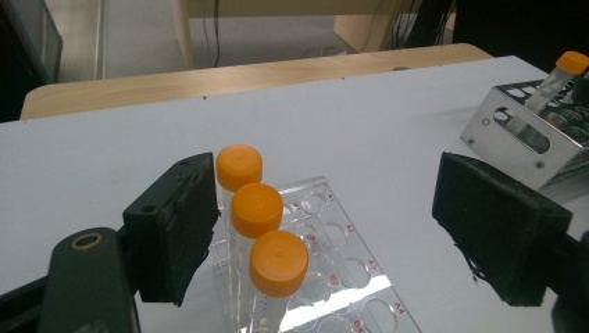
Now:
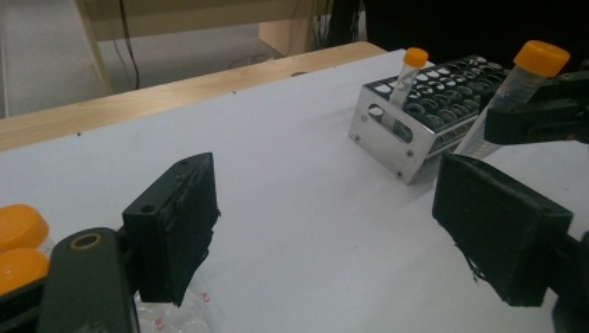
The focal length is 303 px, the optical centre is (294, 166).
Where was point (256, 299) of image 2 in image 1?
hidden
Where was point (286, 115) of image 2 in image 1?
[395, 108]
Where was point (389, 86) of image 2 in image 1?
[523, 91]
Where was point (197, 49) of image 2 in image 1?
[273, 35]
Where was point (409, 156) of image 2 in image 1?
[537, 167]
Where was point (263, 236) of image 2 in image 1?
[379, 221]
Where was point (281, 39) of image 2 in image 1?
[357, 34]
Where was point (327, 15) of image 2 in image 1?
[410, 14]
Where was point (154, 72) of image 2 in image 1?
[231, 53]
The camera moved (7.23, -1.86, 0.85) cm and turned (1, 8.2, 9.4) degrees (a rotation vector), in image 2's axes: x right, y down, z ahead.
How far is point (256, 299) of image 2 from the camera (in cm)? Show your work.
In image 1: hidden, so can't triangulate
Estimated depth ~ 22.8 cm
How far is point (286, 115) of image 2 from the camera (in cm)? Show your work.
In image 1: (395, 108)
Lens distortion: small
Corrected for the turn = (395, 108) rotated by (-1, -8.2, -9.4) degrees = (339, 104)
Parallax in x = 339 - 286 = 53 px
Pixels from centre = 339 - 294 = 45 px
Depth = (focal length * move right - pixels from centre * move ahead) / parallax = (303 * 7.23 - 45 * 0.85) / 53 = (2190.69 - 38.25) / 53 = 2152.44 / 53 = 40.6 cm
